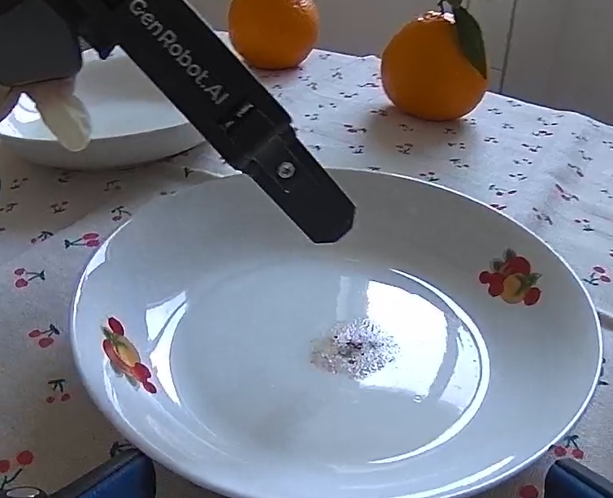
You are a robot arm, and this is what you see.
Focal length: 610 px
Range to the spot at column 545, row 81, in cm? Just the number.
=> 101.7
Range to the spot at column 608, row 155, in cm? Just the number.
=> 41.8
Range to the spot at column 573, row 128, in cm? Just the number.
=> 44.8
Range to the spot at column 315, row 114, in cm? Just the number.
=> 43.7
Range to the spot at column 362, row 306, in cm? Just the number.
=> 22.4
Range to the spot at column 203, row 479, in cm? Just the number.
=> 12.1
In this picture, how far from the camera is the spot at column 138, row 452, in cm? Just the number.
=> 12.5
